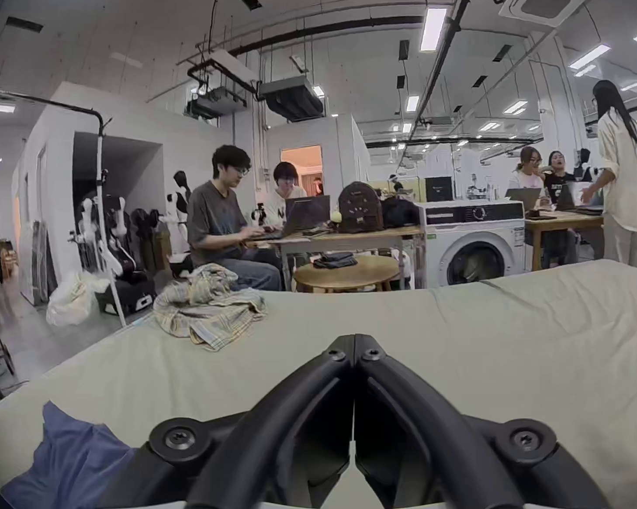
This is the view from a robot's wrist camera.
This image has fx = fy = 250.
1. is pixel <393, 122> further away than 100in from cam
yep
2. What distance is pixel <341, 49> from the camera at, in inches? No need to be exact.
It's about 191in away.
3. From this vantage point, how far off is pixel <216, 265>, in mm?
Looks like 858mm.
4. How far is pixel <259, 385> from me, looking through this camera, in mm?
I'd estimate 443mm.
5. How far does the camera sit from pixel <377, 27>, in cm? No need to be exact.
I'd say 397cm.
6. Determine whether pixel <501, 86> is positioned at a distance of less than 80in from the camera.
nope
